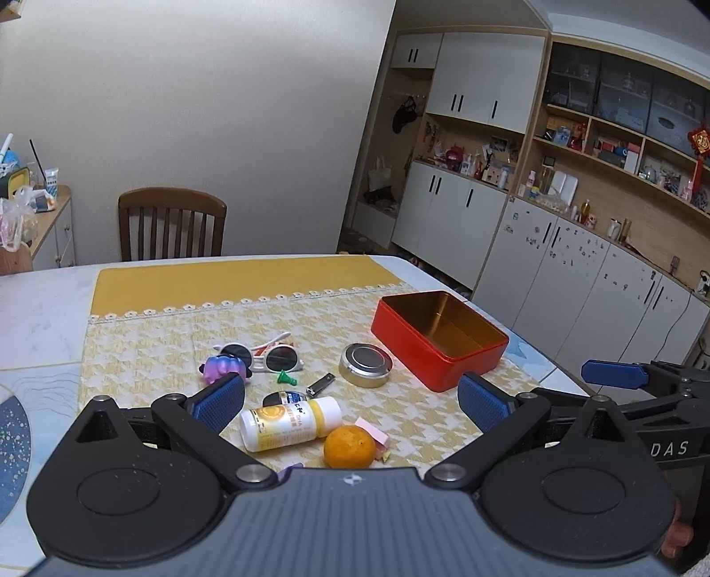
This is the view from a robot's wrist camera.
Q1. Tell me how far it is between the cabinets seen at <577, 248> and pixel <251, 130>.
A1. approximately 1953 mm

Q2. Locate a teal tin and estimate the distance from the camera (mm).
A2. not in the image

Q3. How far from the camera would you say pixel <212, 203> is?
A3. approximately 1070 mm

